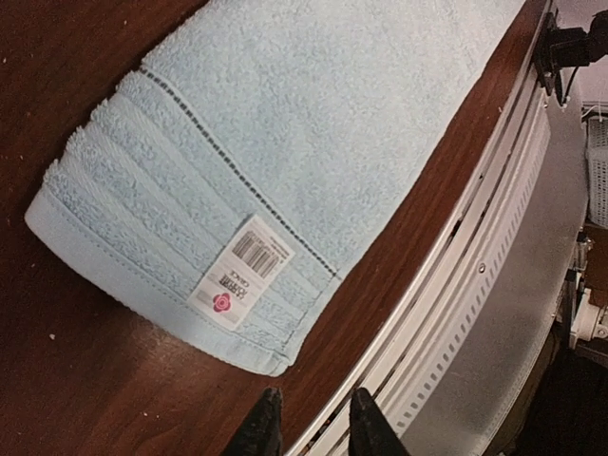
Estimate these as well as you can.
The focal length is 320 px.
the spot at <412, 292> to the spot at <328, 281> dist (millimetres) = 84
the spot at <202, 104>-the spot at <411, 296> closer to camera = spot at <202, 104>
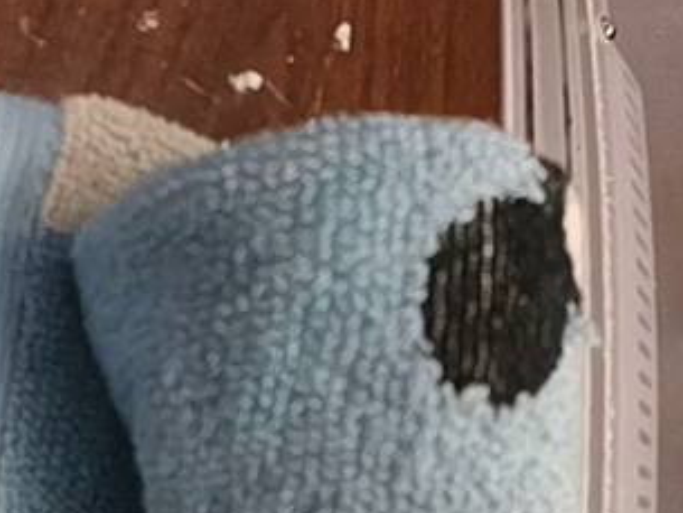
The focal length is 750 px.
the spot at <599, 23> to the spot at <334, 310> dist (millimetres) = 261
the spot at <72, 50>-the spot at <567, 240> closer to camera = spot at <567, 240>
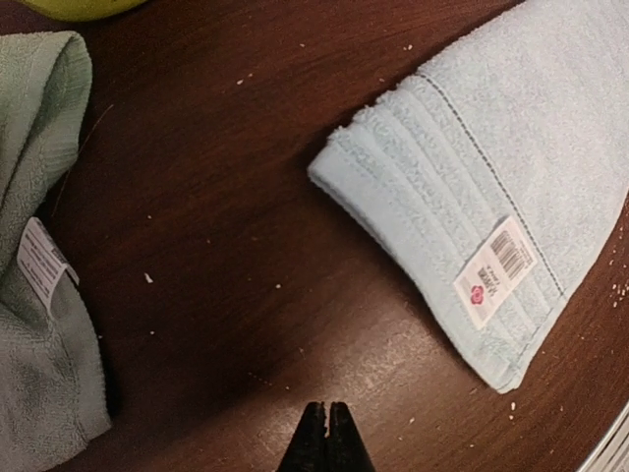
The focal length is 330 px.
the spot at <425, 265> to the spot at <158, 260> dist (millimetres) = 107
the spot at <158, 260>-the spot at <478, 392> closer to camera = spot at <158, 260>
